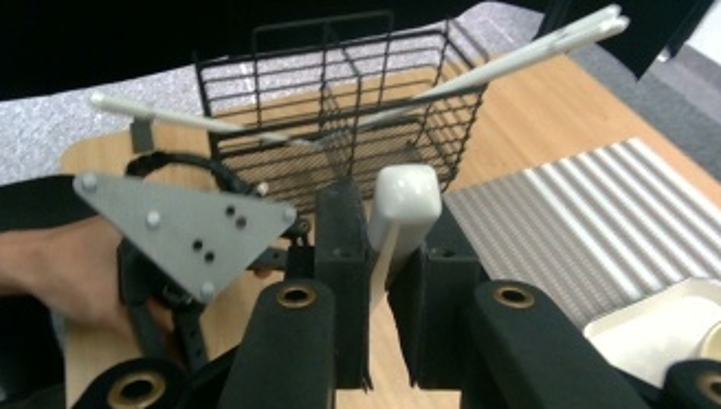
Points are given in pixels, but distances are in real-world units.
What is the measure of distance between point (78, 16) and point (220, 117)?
2.630 feet

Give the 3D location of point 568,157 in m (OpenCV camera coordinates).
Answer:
(0.210, -0.048, 0.498)

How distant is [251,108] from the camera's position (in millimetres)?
508

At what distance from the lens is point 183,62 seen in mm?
1241

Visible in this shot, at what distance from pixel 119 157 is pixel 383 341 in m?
0.305

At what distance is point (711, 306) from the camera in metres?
0.395

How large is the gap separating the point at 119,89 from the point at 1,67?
0.420 meters

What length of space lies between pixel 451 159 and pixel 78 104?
4.451ft

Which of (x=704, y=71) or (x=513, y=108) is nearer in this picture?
(x=513, y=108)

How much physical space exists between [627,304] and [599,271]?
0.033 metres

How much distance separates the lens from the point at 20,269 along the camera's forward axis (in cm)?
25.6

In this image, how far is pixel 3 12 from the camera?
3.137ft

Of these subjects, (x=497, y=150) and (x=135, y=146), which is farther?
(x=497, y=150)

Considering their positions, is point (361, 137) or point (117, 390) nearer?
point (117, 390)

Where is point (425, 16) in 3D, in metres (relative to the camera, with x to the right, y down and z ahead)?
(0.198, -0.580, 1.470)

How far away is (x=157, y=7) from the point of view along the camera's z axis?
1.090 metres

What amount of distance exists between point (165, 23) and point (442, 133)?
922mm

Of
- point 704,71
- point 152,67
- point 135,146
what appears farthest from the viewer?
point 704,71

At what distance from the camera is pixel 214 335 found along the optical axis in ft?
1.128

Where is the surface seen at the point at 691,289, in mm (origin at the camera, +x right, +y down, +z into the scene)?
(261, 67, 394)

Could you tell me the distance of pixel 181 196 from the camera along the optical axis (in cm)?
20.2

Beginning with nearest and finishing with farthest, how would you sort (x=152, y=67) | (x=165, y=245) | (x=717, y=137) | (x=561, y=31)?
1. (x=165, y=245)
2. (x=561, y=31)
3. (x=152, y=67)
4. (x=717, y=137)

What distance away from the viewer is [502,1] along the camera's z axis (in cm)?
156.3
